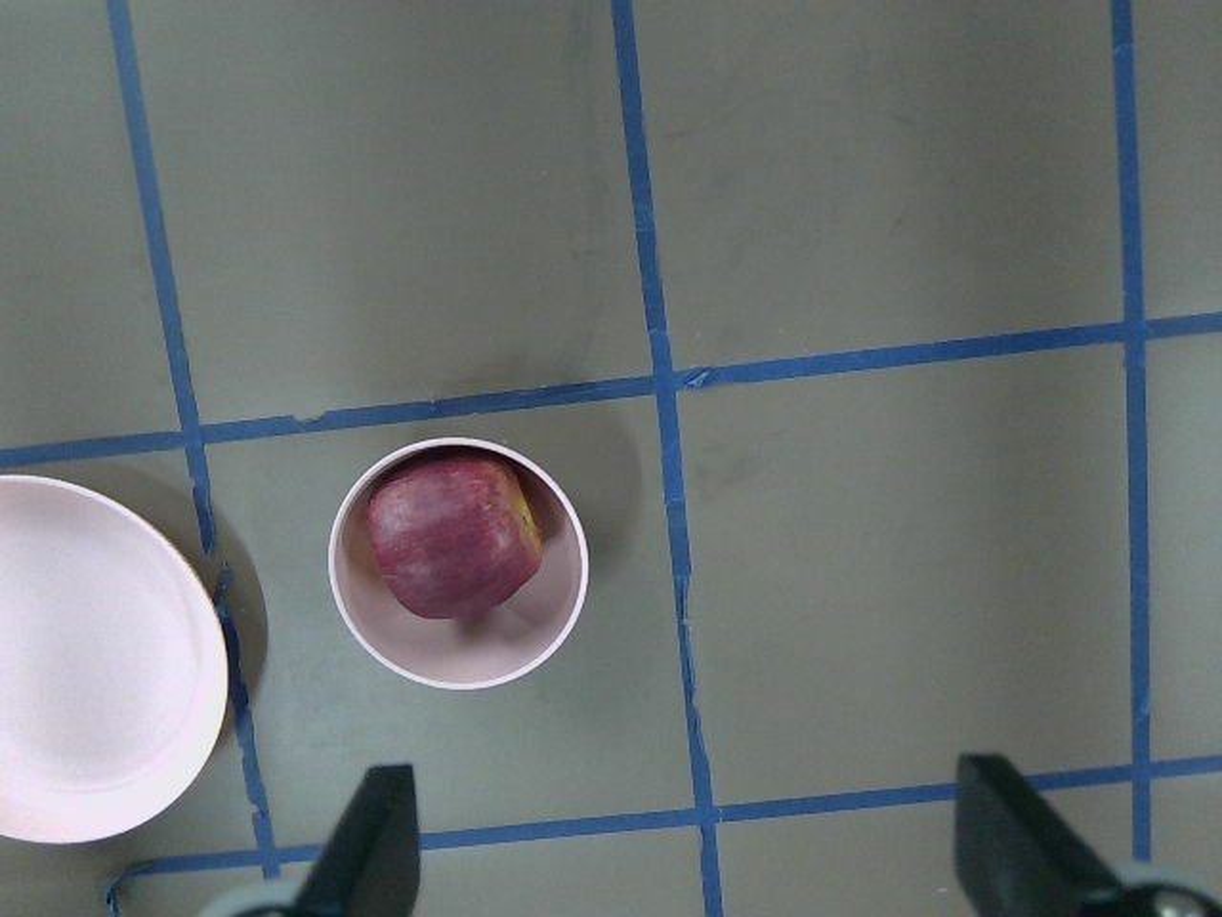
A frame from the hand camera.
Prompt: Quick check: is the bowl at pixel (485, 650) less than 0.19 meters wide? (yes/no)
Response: yes

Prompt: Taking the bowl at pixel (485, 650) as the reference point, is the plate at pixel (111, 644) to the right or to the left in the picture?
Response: left

